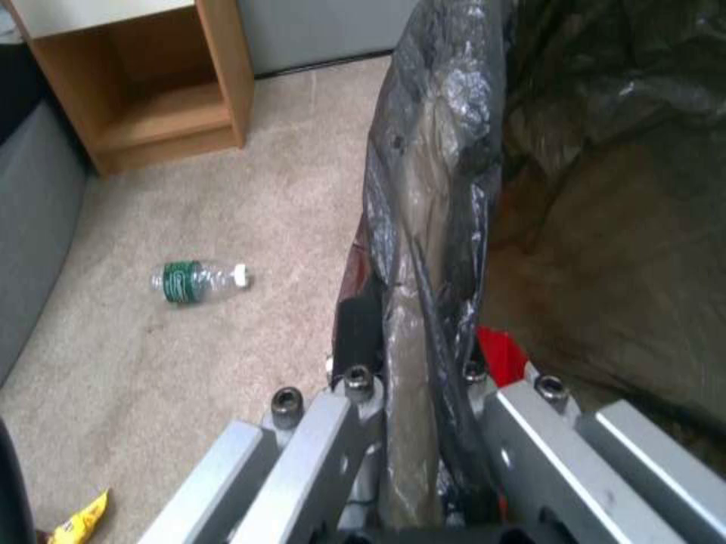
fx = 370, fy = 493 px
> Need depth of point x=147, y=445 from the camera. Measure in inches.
around 22.4 in
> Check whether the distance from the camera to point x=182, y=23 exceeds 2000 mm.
no
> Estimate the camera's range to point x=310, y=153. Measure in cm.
around 94.7 cm
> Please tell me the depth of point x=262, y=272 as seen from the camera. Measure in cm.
around 74.1 cm
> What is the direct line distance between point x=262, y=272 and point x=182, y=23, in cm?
around 69.7 cm
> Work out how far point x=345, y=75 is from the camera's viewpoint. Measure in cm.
around 114.7 cm
